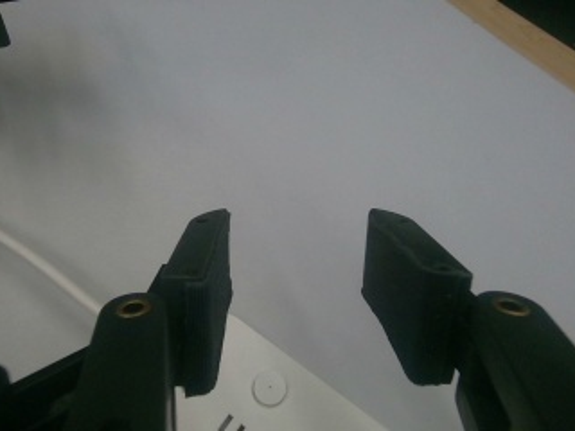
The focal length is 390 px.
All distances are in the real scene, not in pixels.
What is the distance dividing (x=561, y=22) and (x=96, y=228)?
7.039 feet

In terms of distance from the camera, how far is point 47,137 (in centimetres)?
28.1

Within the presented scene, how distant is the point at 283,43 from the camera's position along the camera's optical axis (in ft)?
1.26

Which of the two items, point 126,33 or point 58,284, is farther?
point 126,33

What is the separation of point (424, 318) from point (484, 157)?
0.920ft

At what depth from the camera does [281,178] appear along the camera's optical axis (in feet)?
0.93

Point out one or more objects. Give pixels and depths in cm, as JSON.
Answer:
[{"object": "strip", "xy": [272, 392], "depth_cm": 16.8}]

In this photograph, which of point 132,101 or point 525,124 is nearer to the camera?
point 132,101

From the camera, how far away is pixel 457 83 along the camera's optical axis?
37.2cm

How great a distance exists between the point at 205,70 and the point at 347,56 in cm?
13.8

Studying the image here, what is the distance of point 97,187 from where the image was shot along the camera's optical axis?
0.26 m

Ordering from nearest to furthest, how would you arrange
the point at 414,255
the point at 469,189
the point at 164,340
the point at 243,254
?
the point at 164,340, the point at 414,255, the point at 243,254, the point at 469,189

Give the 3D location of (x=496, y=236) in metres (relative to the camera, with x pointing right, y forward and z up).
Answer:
(0.140, 0.274, -0.014)

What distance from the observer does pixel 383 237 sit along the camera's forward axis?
0.301 feet

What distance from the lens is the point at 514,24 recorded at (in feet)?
1.45

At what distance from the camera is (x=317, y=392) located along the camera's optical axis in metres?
0.17

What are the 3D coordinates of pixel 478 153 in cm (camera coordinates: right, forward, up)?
(15.0, 32.0, 4.9)

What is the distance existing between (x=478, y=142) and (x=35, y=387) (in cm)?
34.3
